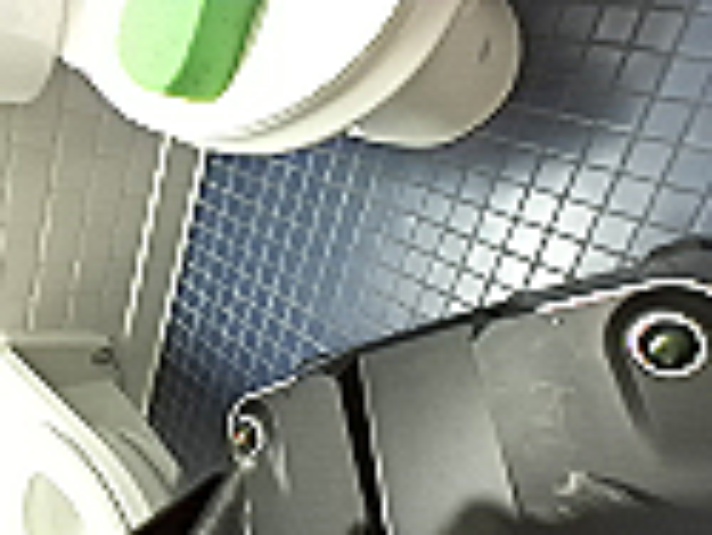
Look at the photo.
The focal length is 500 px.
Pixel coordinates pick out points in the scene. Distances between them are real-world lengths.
[INFO] point-to-point distance point x=686, y=469–point x=447, y=241: 489 mm
[INFO] farther target (the white fitting at x=37, y=458, point x=173, y=281): Point x=173, y=281
[INFO] estimated depth of the floor at x=458, y=213: 835 mm
